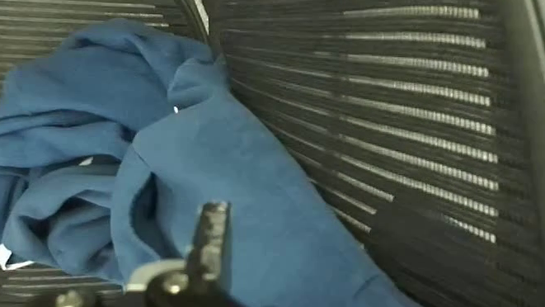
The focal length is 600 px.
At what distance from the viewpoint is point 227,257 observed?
5.44 inches

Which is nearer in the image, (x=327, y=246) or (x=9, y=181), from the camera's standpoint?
(x=327, y=246)

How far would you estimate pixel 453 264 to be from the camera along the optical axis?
0.248m

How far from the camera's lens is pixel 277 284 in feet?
0.976

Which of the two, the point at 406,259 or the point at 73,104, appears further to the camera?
the point at 73,104

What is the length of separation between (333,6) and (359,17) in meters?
0.025

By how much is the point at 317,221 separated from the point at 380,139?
5.1 cm

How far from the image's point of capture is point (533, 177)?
200mm

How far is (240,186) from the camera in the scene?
1.154ft

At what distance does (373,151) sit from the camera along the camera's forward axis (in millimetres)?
293

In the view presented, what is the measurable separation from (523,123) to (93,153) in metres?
0.485

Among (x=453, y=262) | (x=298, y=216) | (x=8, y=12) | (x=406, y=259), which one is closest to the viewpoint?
(x=453, y=262)

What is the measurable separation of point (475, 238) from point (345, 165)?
0.094 meters

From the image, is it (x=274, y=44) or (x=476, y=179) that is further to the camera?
(x=274, y=44)

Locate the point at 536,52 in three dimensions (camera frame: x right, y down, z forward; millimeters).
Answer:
(82, -32, 188)

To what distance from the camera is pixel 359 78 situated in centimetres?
29.8

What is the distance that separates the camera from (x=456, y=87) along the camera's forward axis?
0.777 ft

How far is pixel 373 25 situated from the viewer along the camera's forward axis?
279 mm

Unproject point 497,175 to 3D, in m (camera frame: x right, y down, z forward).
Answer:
(0.082, 0.008, 0.221)

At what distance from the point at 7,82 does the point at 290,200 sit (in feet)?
1.467

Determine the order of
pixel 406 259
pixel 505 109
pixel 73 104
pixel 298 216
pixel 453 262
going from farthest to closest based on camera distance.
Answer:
pixel 73 104 → pixel 298 216 → pixel 406 259 → pixel 453 262 → pixel 505 109

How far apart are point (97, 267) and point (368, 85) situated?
18.87 inches

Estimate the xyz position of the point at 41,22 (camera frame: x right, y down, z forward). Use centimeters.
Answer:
(-26.2, -14.9, 68.6)
